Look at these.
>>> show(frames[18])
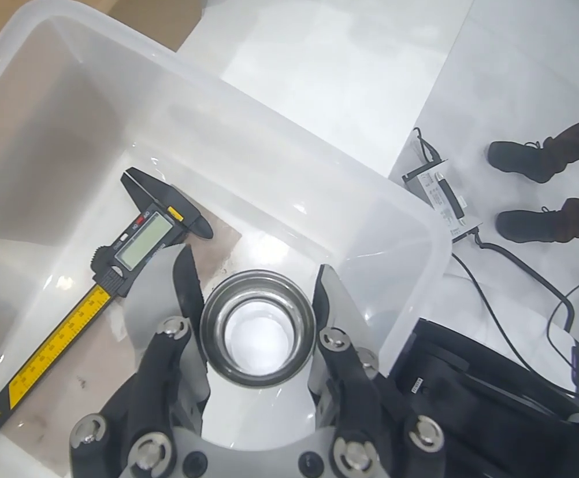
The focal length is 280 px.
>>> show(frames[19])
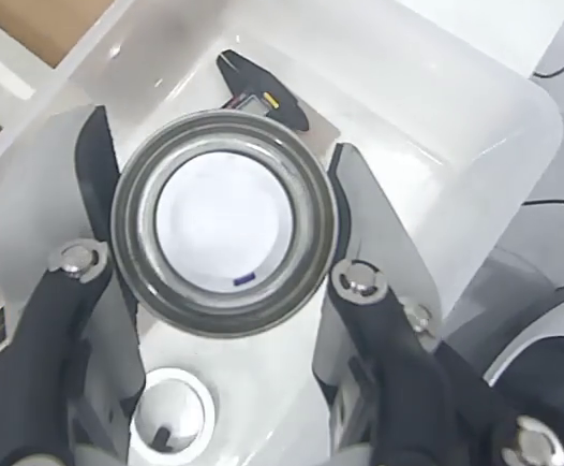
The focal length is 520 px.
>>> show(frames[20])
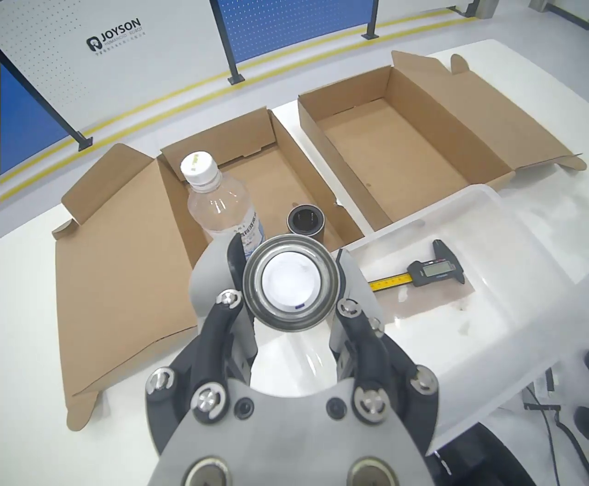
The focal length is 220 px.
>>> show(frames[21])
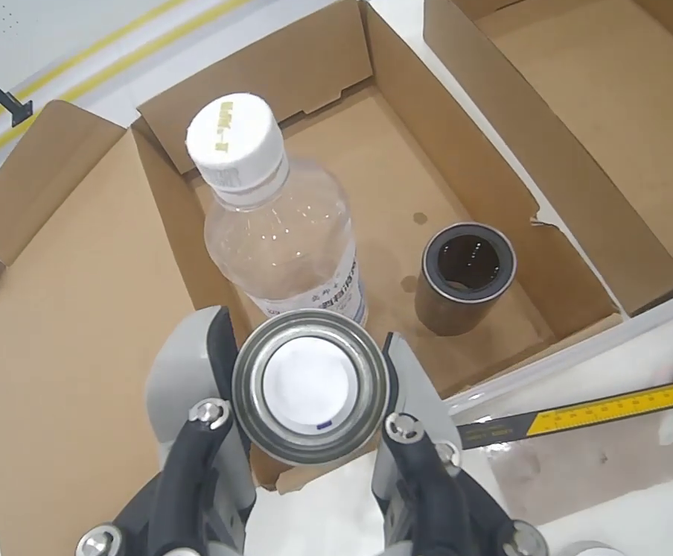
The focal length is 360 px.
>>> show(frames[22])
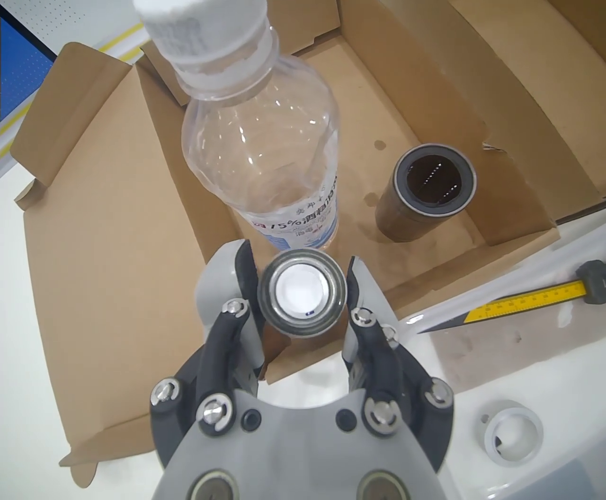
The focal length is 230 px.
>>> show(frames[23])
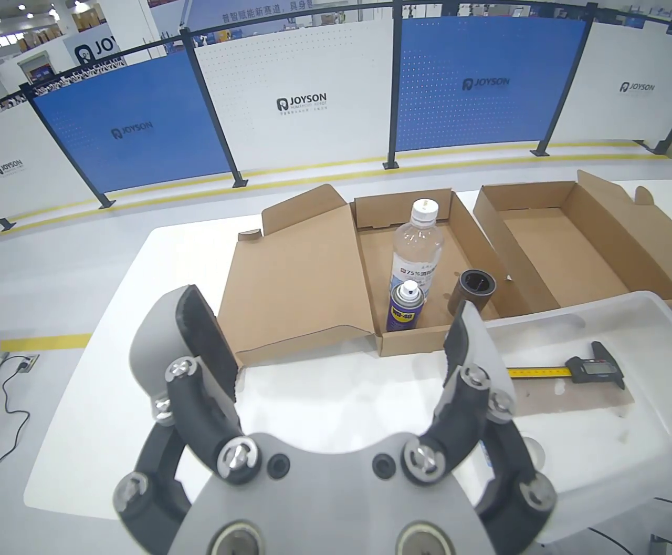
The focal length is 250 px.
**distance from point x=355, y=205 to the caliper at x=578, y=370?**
45 centimeters

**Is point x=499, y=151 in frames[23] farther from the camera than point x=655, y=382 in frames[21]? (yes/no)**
yes

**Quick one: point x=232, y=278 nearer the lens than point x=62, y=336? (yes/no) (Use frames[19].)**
no

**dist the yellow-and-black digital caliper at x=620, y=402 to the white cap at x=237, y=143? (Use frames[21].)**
27 centimeters

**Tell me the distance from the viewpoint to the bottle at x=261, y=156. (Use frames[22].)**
8 centimeters

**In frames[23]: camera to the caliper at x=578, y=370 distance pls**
32 centimeters

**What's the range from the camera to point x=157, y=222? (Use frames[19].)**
11 centimeters

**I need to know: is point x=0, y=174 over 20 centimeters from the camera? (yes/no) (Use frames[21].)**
yes

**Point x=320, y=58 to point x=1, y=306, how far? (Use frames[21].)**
38 centimeters

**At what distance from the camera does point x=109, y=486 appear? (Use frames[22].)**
21 centimeters

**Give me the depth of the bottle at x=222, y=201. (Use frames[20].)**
22 centimeters

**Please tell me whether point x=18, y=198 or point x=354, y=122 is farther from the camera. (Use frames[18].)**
point x=354, y=122

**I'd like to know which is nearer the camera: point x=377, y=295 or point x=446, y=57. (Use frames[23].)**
point x=377, y=295

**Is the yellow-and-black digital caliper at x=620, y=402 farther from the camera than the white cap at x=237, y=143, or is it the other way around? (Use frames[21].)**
the yellow-and-black digital caliper

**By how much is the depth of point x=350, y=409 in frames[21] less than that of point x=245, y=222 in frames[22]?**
13 centimeters

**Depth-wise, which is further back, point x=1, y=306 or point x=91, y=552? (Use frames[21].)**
point x=1, y=306

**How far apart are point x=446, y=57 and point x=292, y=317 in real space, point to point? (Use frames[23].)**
246 centimeters

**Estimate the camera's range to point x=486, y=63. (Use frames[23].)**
182 centimeters

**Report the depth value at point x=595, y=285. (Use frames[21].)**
20 centimeters

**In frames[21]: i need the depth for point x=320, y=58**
33 centimeters

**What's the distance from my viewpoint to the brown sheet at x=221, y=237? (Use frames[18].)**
19 centimeters

